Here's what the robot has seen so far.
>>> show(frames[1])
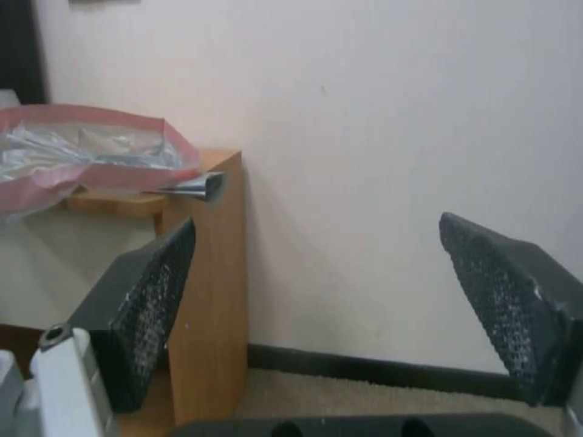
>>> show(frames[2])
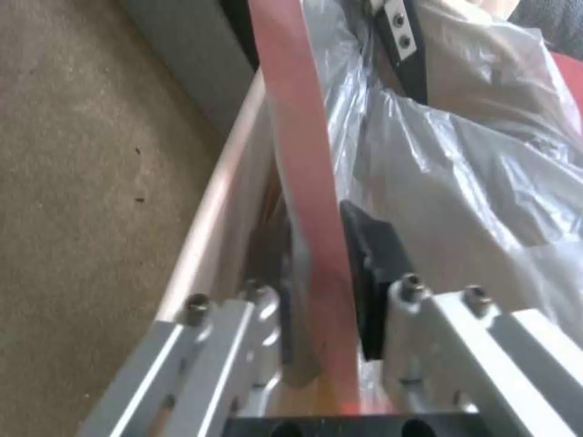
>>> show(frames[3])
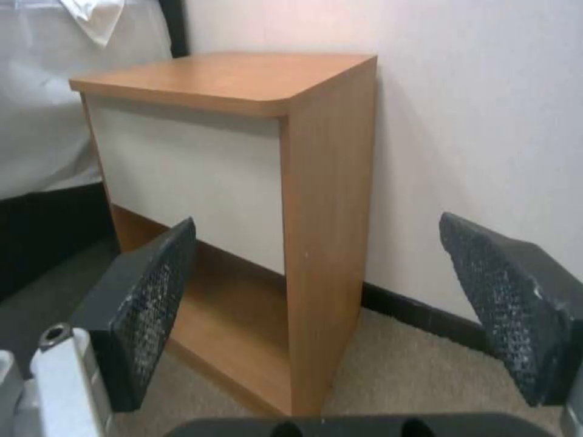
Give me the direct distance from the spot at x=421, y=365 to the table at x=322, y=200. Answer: 39.9 cm
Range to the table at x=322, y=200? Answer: 41.3 cm
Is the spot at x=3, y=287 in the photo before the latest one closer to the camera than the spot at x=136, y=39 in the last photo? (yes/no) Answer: Yes
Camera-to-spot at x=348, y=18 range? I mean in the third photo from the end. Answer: 58.6 cm
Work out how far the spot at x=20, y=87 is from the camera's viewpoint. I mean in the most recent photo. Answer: 46.1 cm
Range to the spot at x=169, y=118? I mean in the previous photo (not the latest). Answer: 64.3 cm
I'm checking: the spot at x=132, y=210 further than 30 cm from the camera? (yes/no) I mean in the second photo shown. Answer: Yes
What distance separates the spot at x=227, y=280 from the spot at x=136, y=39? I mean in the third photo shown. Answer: 45.1 cm
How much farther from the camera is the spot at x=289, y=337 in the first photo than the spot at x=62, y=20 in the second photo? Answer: 28.3 cm
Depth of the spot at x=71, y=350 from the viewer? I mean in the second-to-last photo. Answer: 43.0 cm
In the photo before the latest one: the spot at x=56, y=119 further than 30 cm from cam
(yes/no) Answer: Yes
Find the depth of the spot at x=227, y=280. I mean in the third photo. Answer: 73.5 cm
